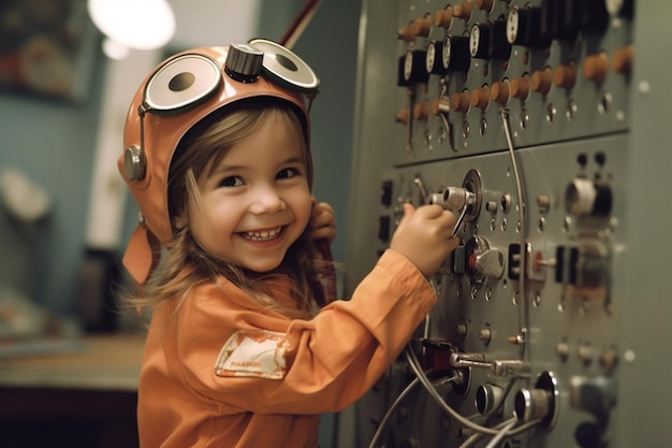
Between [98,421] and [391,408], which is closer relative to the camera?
[391,408]

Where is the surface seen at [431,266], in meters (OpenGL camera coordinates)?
(0.12, -0.06, -0.88)

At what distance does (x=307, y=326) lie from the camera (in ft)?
2.90

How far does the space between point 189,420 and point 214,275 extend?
21cm

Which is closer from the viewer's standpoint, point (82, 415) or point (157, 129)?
point (157, 129)

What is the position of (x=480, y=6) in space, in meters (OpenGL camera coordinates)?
(0.19, 0.29, -0.91)

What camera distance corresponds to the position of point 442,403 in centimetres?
85

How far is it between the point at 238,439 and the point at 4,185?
1.90m

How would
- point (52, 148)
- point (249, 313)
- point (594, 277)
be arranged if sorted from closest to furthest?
point (594, 277)
point (249, 313)
point (52, 148)

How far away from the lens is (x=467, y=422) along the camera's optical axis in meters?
0.79

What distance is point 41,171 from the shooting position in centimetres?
258

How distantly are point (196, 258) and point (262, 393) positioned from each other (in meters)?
0.24

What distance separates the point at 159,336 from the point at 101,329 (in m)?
1.75

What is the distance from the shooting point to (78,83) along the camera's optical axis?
8.52 ft

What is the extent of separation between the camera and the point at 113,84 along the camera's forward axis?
8.58 feet

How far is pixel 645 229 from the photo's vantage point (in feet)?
2.15

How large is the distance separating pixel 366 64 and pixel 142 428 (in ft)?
2.36

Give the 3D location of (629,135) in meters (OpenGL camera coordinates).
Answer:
(0.29, 0.09, -0.66)

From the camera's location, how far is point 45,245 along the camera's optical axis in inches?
102

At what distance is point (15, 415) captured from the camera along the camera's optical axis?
7.13 ft

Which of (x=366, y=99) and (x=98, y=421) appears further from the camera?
(x=98, y=421)

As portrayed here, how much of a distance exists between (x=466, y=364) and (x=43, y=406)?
172 cm

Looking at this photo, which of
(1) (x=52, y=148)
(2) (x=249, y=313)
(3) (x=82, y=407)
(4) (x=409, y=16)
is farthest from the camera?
(1) (x=52, y=148)
